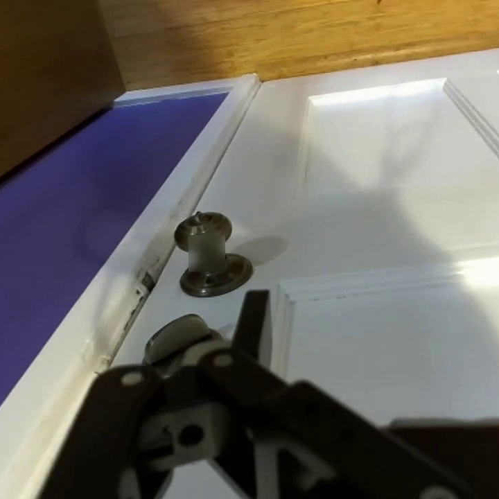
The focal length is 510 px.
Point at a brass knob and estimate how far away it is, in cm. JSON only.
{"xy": [220, 271], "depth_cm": 48.2}
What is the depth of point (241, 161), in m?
0.793
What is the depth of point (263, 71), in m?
1.316
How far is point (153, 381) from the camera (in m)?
0.107
